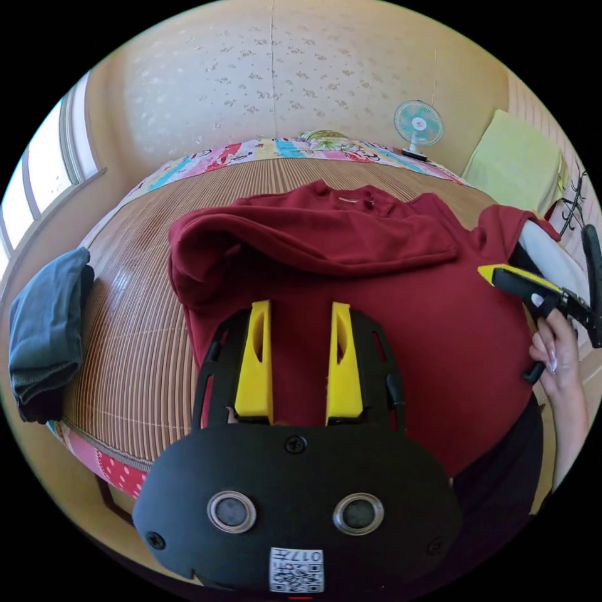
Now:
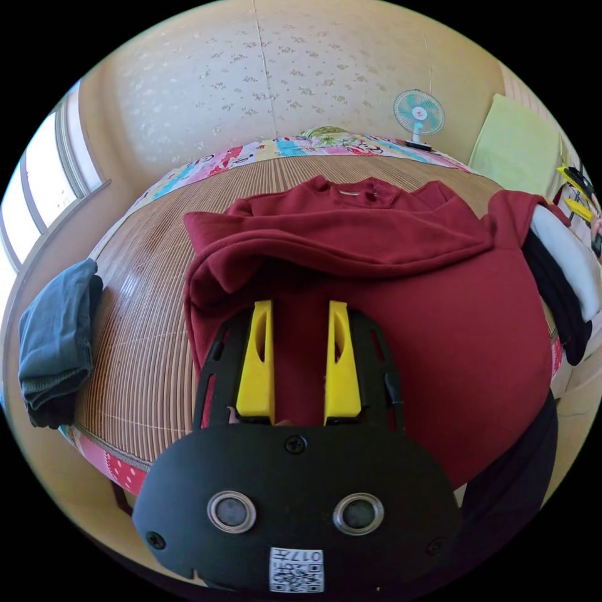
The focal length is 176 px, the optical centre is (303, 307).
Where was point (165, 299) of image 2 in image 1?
[163, 293]
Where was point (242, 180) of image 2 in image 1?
[241, 179]
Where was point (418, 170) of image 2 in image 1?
[413, 180]
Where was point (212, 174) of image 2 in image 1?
[210, 170]
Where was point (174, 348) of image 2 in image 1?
[172, 344]
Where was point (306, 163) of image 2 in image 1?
[305, 166]
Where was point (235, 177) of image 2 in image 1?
[233, 174]
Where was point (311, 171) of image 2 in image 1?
[309, 174]
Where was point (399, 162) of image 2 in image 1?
[395, 171]
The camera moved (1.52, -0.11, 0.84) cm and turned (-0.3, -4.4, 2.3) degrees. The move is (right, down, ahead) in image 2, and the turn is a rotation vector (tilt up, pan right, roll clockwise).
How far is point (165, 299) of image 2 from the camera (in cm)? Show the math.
Same point in image 1: (163, 293)
Lens distortion: too large to triangulate
Depth ≈ 21.4 cm
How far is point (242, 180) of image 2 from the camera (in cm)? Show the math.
Same point in image 1: (241, 179)
Lens distortion: too large to triangulate
Depth ≈ 45.7 cm
